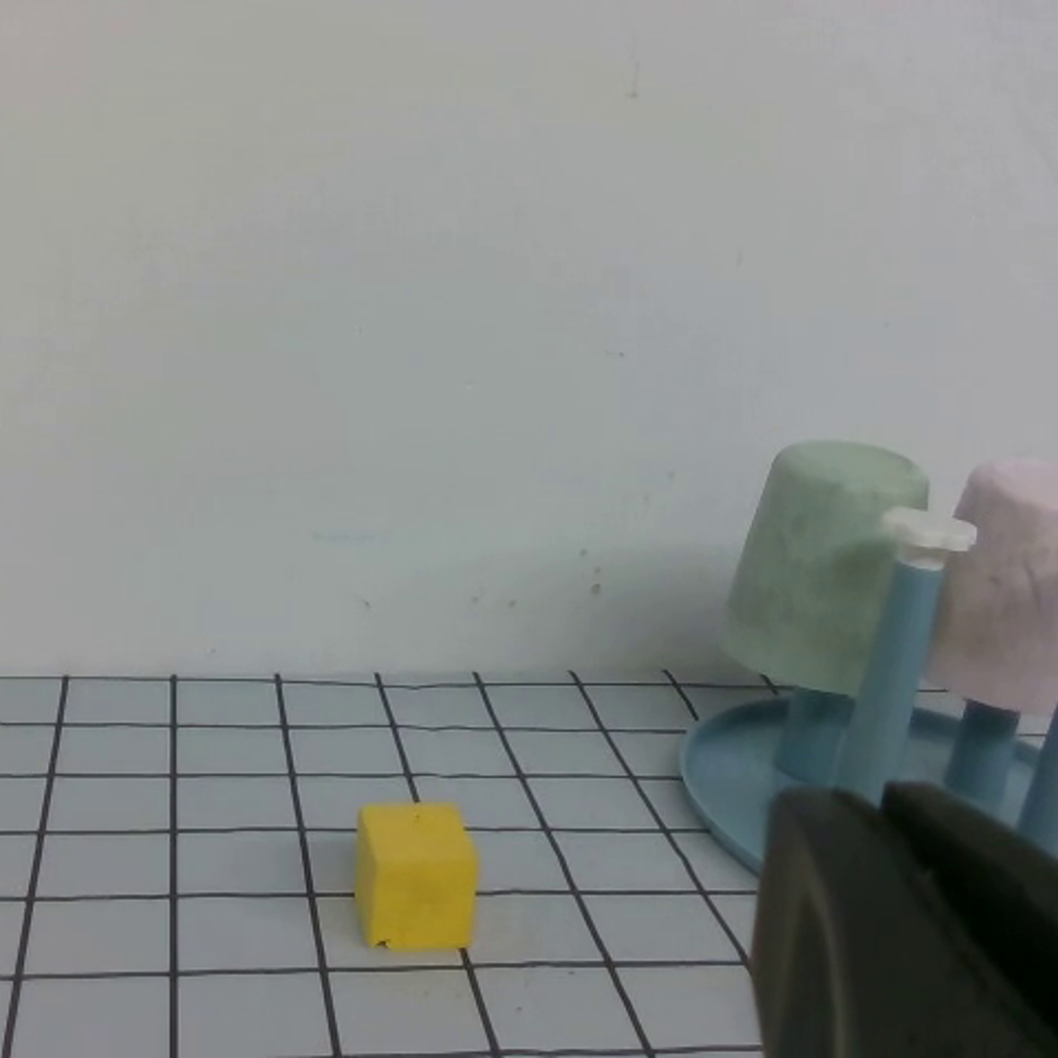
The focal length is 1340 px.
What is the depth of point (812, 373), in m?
0.622
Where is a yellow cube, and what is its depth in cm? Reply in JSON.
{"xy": [415, 869], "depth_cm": 44.3}
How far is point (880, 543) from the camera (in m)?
0.496
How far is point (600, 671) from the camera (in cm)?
66.7
